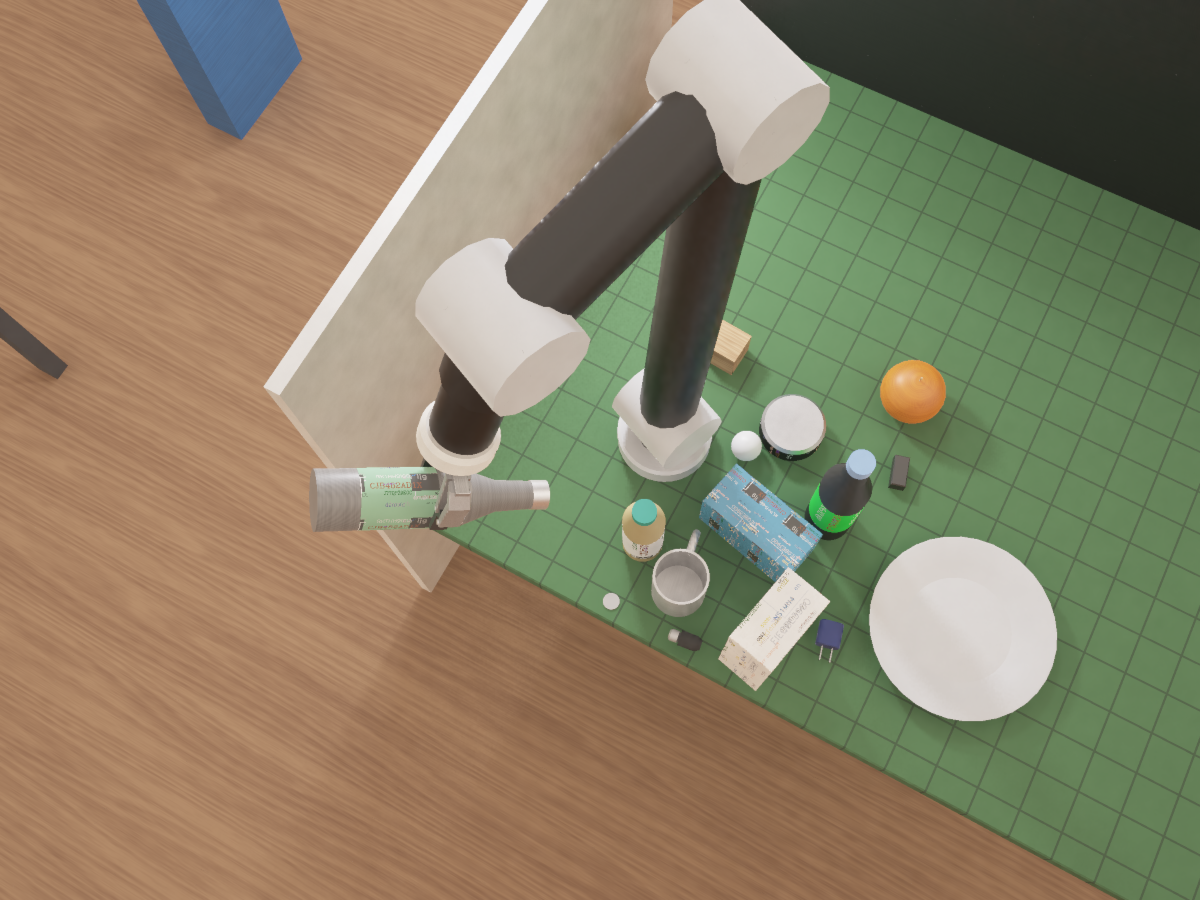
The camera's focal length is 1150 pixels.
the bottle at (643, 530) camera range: 1.37 metres
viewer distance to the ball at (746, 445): 1.49 metres
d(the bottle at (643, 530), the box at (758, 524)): 0.15 metres
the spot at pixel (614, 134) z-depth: 1.83 metres
